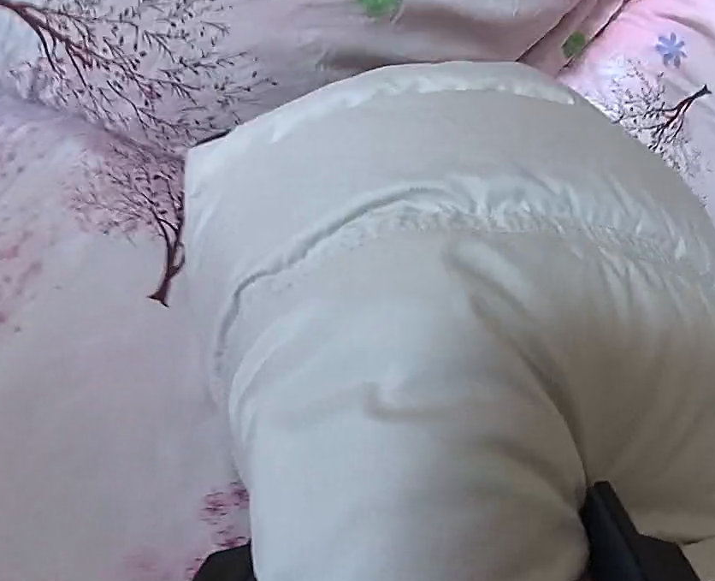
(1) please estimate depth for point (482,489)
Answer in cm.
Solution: 8.1 cm
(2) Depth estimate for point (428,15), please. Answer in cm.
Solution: 25.1 cm
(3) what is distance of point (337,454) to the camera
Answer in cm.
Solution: 8.7 cm
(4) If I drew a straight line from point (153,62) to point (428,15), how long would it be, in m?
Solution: 0.138 m
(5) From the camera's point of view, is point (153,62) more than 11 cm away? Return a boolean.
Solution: true
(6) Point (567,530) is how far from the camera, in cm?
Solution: 8.4 cm
